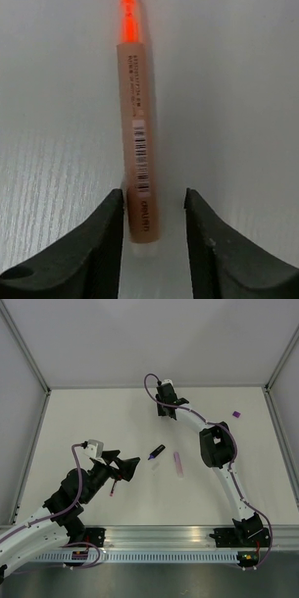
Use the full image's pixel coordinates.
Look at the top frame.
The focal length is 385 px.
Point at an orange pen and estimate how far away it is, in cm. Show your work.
Location: (138, 134)
Endpoints: (121, 112), (153, 110)
Size in the image = sqrt((153 - 121)**2 + (112 - 110)**2) = 32 px
Real size ~ 1.2 cm
Distance from the camera = focal length * real size / size in the image = 385 * 1.2 / 32 = 14.4 cm
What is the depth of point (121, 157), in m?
0.155
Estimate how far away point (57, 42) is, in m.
0.154
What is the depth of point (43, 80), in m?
0.154
